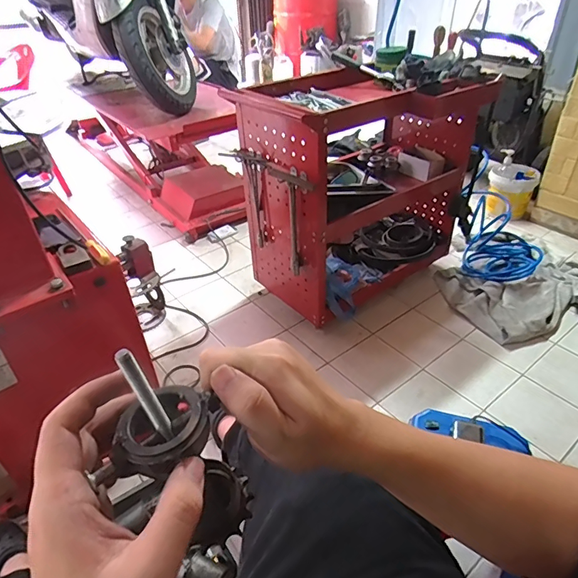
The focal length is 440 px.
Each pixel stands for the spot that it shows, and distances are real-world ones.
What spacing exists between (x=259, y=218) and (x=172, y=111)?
808mm

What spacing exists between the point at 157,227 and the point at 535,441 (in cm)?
177.1

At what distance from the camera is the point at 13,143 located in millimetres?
1062

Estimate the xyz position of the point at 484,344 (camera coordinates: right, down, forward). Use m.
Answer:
(0.648, 0.184, 1.466)

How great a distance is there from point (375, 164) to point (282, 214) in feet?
1.65

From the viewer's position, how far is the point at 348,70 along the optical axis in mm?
1479

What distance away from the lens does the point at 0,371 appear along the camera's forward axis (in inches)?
32.97

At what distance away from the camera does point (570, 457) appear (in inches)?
44.11

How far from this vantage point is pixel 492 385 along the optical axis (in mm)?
1303

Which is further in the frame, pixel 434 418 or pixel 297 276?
pixel 297 276

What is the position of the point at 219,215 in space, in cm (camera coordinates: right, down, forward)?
(-32.7, -34.5, 206.5)

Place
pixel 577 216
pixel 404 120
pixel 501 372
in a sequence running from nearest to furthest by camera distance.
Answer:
1. pixel 501 372
2. pixel 404 120
3. pixel 577 216

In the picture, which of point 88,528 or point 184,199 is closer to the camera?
point 88,528

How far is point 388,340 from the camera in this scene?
4.842ft

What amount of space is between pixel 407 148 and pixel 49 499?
5.850ft

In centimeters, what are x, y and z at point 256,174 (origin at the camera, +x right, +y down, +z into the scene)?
(-10.0, -34.7, 133.9)

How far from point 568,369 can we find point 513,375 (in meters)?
0.18

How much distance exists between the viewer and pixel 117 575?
0.608ft

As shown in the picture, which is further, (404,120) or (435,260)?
(435,260)

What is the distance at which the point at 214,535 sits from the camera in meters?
0.28

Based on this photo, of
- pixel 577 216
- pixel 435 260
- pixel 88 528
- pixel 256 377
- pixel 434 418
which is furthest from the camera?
pixel 577 216

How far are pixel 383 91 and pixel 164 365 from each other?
1.15 metres

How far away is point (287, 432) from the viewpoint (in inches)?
9.81
